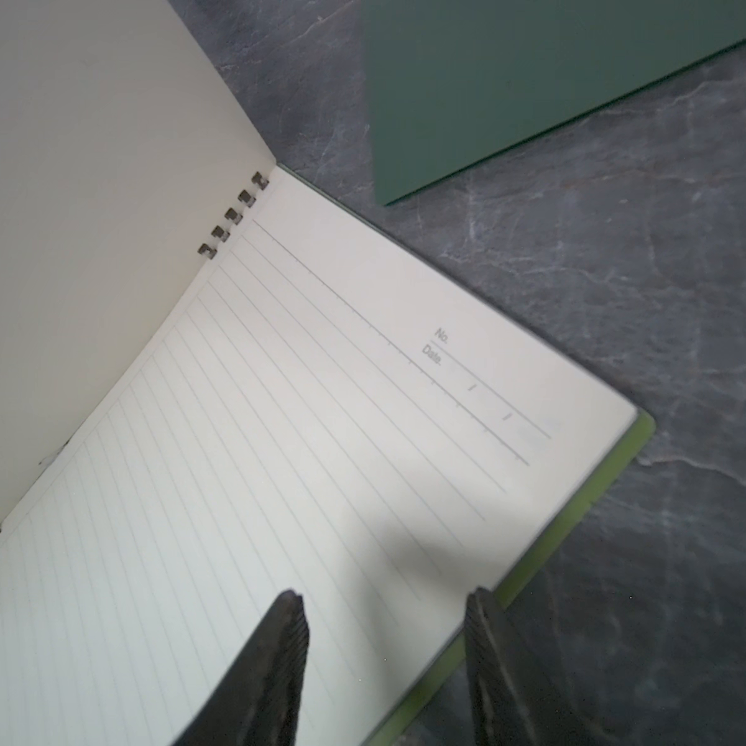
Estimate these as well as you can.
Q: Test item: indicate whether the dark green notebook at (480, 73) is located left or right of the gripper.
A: right
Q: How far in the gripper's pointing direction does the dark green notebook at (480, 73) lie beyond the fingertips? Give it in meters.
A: 0.124 meters
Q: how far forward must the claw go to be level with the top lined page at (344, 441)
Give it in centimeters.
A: 4.3 centimeters
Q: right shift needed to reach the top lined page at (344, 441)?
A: no
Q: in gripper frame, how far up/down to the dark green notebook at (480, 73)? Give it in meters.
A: 0.111 meters up
